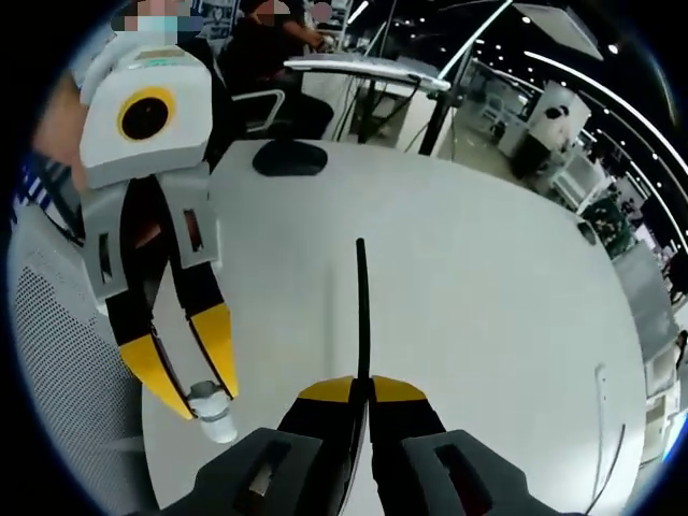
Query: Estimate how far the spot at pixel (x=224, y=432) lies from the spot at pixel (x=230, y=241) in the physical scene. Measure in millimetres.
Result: About 172 millimetres.
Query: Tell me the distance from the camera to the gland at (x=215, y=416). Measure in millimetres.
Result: About 76 millimetres.
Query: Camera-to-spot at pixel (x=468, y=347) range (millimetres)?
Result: About 180 millimetres.
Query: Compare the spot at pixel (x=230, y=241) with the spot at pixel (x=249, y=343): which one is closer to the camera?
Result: The spot at pixel (x=249, y=343).
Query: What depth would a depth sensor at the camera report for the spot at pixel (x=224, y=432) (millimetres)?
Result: About 76 millimetres.
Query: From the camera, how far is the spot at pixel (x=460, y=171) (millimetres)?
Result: About 377 millimetres.
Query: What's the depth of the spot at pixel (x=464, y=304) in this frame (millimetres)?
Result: About 206 millimetres.
